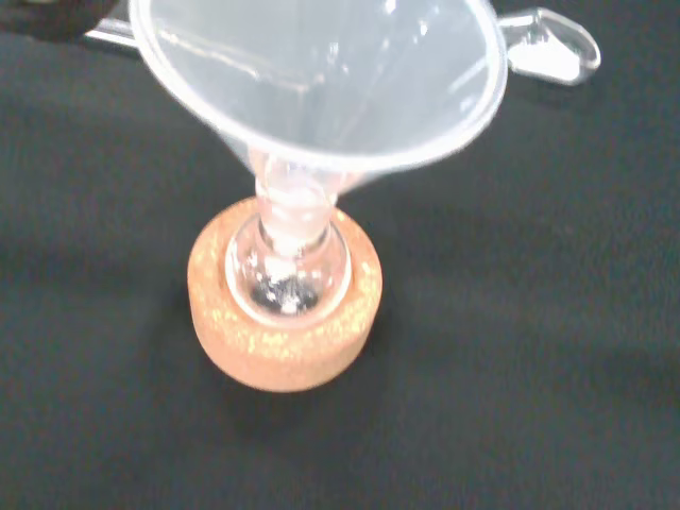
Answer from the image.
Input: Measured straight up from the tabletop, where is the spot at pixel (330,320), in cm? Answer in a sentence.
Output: It's 3.1 cm up.
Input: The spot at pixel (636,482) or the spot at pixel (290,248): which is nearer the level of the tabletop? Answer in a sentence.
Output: The spot at pixel (636,482) is lower.
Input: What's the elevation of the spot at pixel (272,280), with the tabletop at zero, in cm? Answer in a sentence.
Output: Its height is 4.1 cm.
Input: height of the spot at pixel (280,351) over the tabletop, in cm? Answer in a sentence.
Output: It's 3.0 cm up.
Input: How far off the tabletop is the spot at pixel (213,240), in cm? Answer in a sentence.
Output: It's 3.2 cm up.
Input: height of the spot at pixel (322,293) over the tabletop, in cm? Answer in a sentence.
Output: Its height is 3.6 cm.
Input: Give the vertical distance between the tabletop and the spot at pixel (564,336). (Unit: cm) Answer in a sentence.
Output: Its height is 0.0 cm.
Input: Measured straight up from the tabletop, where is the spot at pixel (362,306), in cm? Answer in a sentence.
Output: It's 3.1 cm up.
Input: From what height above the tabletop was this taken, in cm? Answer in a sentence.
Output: The camera is at 25.6 cm.
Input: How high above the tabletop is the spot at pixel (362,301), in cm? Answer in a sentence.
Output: It's 3.1 cm up.
